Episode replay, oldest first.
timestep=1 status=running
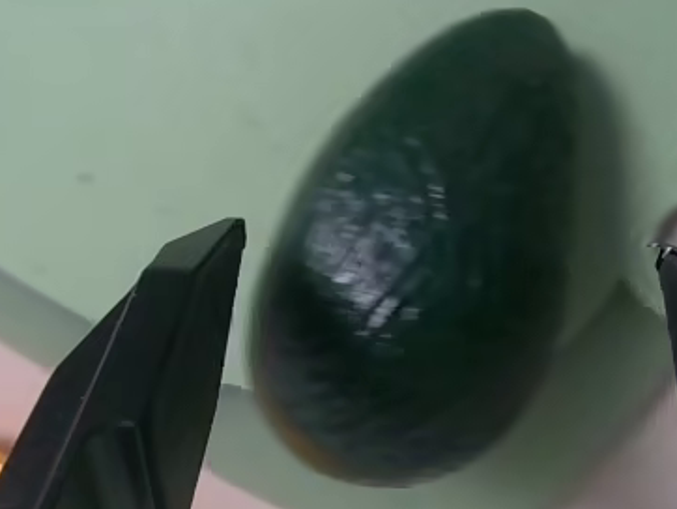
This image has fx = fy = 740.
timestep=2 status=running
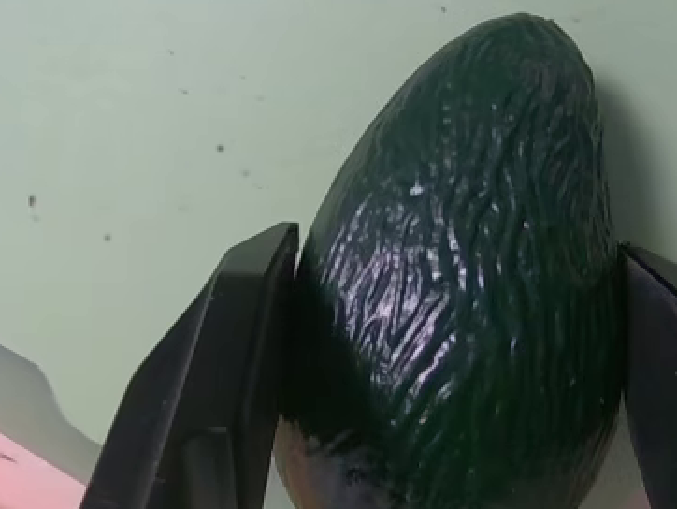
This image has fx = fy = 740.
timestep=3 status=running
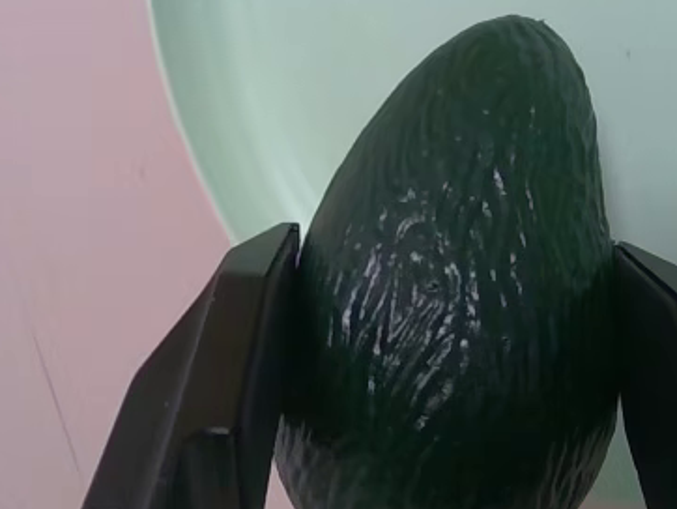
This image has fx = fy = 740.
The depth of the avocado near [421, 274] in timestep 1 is 10.8 cm.
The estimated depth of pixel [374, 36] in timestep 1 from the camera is 16.6 cm.
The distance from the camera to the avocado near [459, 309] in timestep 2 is 9.3 cm.
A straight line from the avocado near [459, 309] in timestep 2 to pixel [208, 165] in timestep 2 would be 9.3 cm long.
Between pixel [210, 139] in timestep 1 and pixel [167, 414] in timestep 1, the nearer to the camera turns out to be pixel [167, 414] in timestep 1.
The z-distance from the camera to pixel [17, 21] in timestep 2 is 18.3 cm.
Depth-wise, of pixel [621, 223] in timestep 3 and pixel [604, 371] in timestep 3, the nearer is pixel [604, 371] in timestep 3.
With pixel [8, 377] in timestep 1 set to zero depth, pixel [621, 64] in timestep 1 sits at -9.7 cm.
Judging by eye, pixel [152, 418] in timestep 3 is 8.3 cm from the camera.
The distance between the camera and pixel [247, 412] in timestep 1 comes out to 20.0 cm.
